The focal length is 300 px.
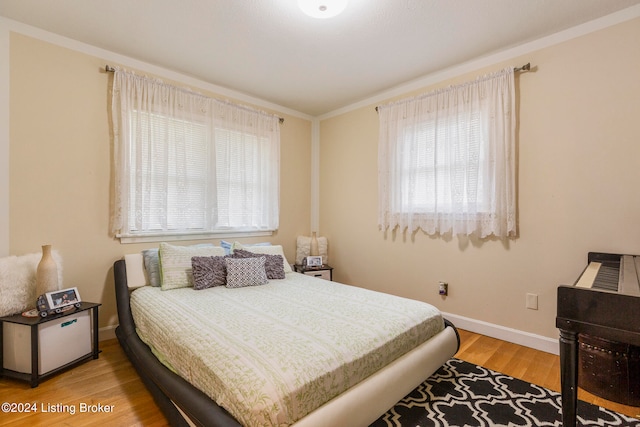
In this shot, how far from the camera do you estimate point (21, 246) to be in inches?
93.6

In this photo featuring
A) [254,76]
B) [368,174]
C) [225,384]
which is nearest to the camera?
[225,384]

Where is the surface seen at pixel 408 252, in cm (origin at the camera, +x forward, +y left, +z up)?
(347, -102, -45)

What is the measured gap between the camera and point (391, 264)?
3.63 metres

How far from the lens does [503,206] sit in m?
2.73

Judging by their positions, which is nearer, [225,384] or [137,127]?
[225,384]

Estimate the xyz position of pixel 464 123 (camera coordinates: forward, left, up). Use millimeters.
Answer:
(2969, -1427, 889)

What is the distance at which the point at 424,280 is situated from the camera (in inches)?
131

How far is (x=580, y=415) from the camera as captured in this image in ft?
5.66

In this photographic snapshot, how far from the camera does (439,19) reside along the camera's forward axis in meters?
2.29

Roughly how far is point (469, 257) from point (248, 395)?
2.55 m

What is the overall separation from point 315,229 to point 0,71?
3.54m

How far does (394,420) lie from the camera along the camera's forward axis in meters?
1.69

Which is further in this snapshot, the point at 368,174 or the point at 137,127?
the point at 368,174

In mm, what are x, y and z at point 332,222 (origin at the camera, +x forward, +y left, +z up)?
(4348, -181, -130)

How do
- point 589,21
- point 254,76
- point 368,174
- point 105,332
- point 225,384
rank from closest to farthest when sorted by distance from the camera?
1. point 225,384
2. point 589,21
3. point 105,332
4. point 254,76
5. point 368,174

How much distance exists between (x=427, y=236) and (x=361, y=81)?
1.88m

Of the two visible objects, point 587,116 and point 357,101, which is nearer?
point 587,116

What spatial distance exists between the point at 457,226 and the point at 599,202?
1065 mm

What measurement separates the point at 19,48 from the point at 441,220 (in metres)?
3.96

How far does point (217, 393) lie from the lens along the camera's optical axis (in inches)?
52.0

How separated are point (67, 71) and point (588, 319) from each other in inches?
152

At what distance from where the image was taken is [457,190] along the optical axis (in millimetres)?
2998
